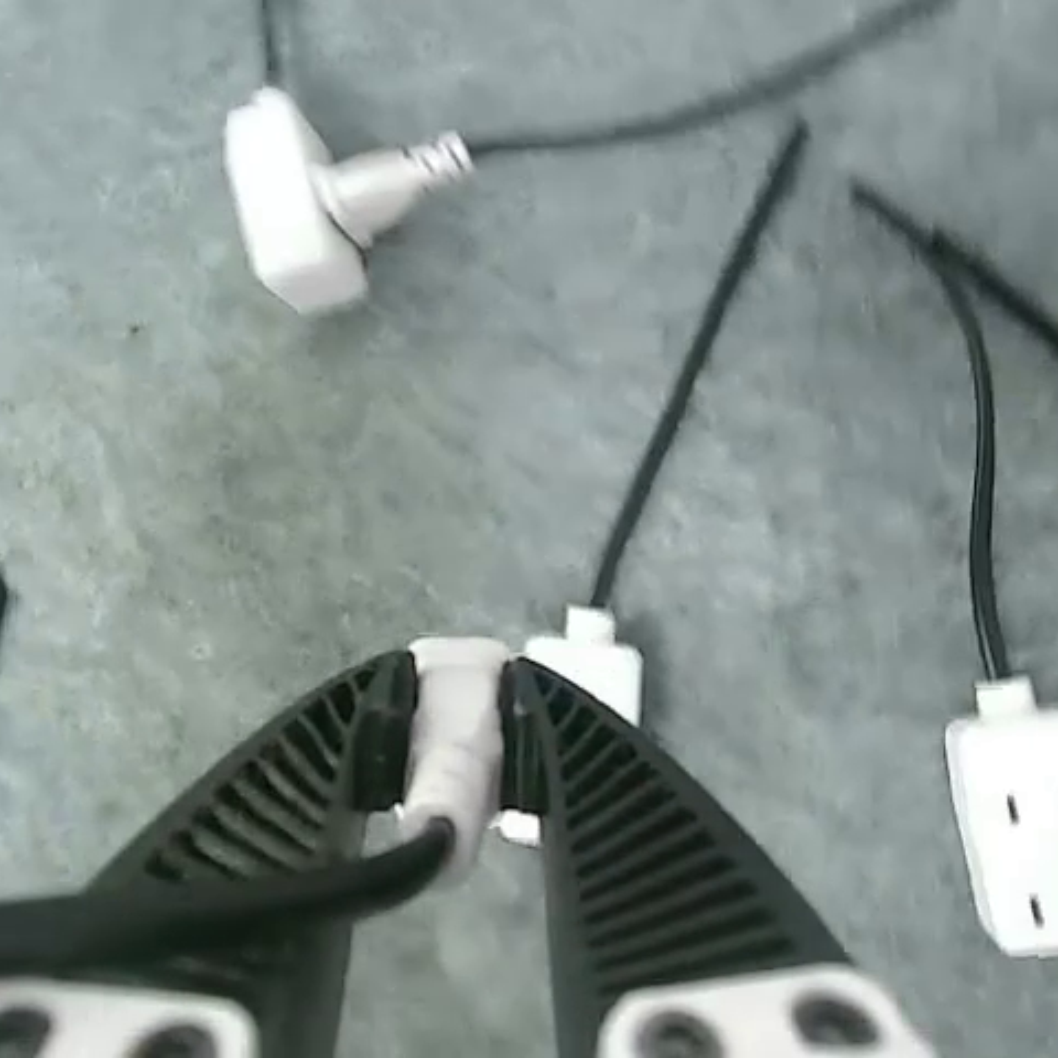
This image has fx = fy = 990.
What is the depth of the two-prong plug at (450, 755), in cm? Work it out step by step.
Actual size ≈ 1.1 cm
Edges: (410, 751), (502, 761)
Size in the image = √((502 - 410)² + (761 - 751)²) = 93 px
Depth = focal length × actual size / size in the image = 990 × 1.1 / 93 = 11.7 cm
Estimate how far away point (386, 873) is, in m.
0.091
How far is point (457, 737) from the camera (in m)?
0.112
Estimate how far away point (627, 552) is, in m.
0.252
